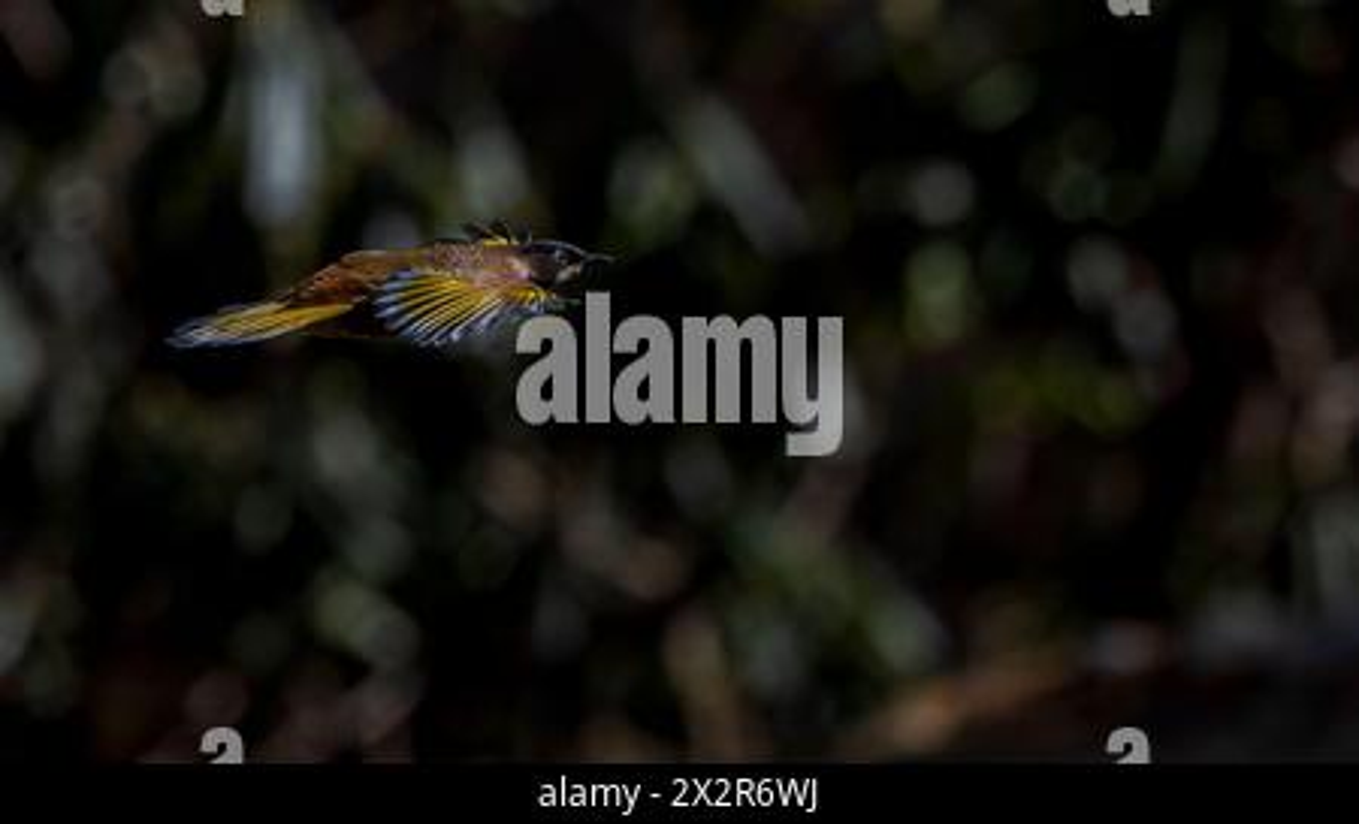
| viewer distance to the bird located at 409,294 | 209 centimeters. |
| length estimate for the bird located at 409,294 | 25 centimeters. |
